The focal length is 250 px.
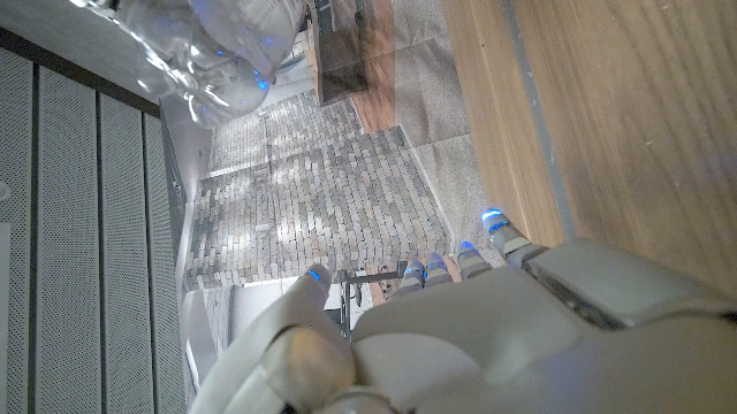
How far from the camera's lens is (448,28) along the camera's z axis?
0.519 metres

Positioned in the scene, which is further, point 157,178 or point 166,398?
point 157,178

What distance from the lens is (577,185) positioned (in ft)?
0.620

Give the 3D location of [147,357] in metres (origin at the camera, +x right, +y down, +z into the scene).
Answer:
(-1.087, 0.619, 1.251)

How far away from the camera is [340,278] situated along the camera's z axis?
0.590m

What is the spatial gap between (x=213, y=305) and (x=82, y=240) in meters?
0.938

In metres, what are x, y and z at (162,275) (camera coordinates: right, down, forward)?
(-1.117, 0.277, 1.378)

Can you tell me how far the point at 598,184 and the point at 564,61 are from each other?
81mm

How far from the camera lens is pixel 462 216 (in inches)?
20.51

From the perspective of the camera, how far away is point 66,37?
1.043 m

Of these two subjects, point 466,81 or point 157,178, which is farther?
point 157,178

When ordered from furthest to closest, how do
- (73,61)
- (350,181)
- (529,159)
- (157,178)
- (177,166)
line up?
(157,178), (73,61), (177,166), (350,181), (529,159)

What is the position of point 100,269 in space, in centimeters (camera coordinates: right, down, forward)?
(-120.6, 20.6, 114.4)

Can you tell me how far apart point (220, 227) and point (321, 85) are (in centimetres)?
43.0

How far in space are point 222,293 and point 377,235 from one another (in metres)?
0.440

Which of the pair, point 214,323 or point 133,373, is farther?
point 133,373

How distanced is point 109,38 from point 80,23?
0.277 ft

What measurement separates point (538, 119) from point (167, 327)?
176.9 centimetres

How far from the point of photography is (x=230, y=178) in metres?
0.683

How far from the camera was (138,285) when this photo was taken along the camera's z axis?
4.170 feet

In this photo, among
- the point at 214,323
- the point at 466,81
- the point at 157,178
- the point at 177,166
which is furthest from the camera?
the point at 157,178

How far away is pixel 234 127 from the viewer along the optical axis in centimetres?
69.2

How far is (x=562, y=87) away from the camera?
184 mm
